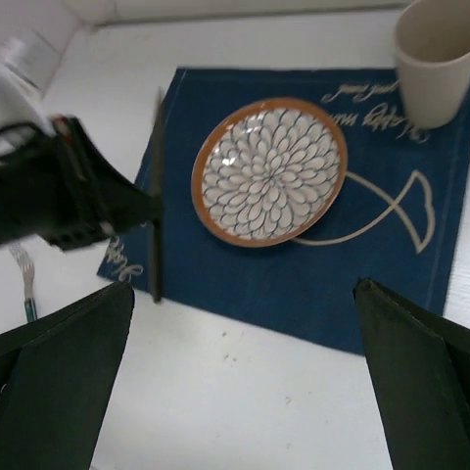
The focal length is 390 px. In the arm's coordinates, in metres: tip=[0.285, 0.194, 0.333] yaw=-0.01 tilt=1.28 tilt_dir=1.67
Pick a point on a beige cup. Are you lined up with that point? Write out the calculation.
Beige cup: pixel (441, 34)
Going straight down, the gripper lands at: (352, 355)
Offset right in the image: about 0.136 m
Offset up in the image: about 0.307 m
Image right, in the arm's axes = (cos(yaw), sin(yaw)) = (cos(-0.01), sin(-0.01)) = (1.000, -0.010)
Image up, in the arm's axes = (-sin(yaw), cos(yaw)) = (0.010, 1.000)
Move = offset right * image right + offset up * image up = 0.136 * (1.000, -0.010) + 0.307 * (0.010, 1.000) = (0.139, 0.306) m
New position = tip + move = (0.285, 0.194) + (0.139, 0.306) = (0.424, 0.500) m
Distance to move = sqrt(0.139^2 + 0.306^2) = 0.336 m
Lined up (within 0.02 m)? 0.336 >= 0.02, so no
